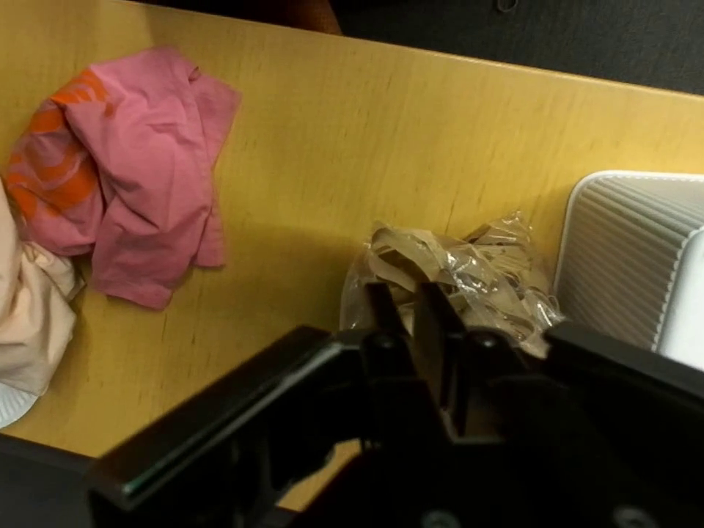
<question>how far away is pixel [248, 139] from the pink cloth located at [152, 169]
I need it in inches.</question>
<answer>3.3</answer>
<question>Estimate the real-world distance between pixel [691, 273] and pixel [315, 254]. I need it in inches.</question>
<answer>11.0</answer>
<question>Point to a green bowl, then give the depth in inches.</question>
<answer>no green bowl in view</answer>
